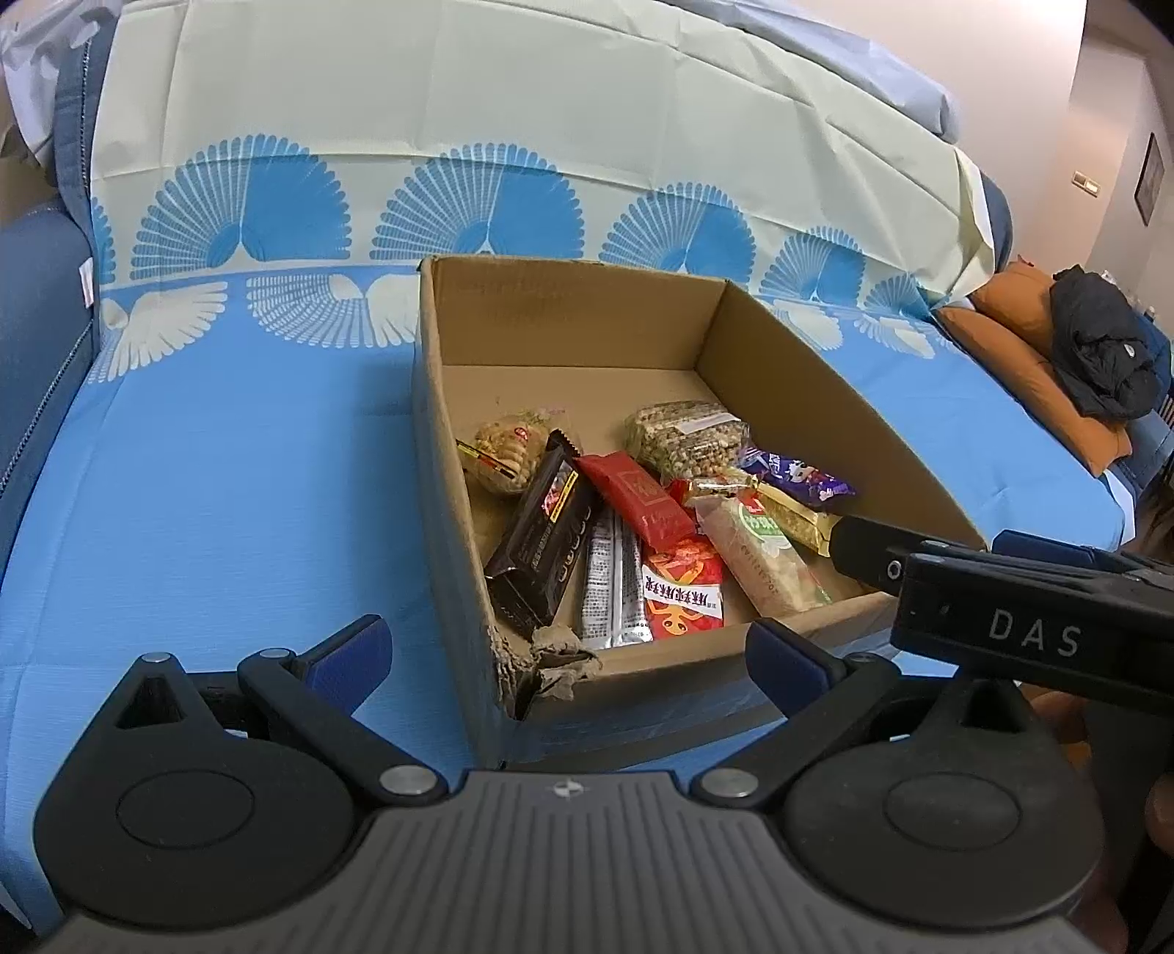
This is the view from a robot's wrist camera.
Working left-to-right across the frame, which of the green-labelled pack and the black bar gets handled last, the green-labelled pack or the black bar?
The green-labelled pack
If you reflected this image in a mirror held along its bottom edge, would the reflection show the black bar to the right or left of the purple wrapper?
Left
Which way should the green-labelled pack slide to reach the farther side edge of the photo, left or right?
Left
